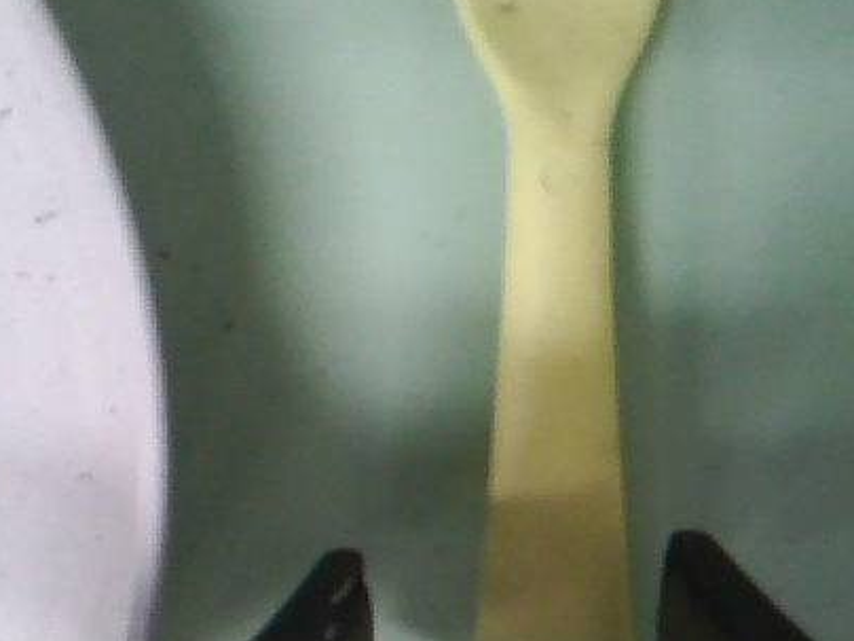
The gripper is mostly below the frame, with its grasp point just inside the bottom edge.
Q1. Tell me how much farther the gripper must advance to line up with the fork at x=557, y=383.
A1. Projected onto the approach axis, the distance from the fingertips to the fork at x=557, y=383 comes to 1.7 centimetres.

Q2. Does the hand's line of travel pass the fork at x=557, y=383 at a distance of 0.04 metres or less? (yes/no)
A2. Yes

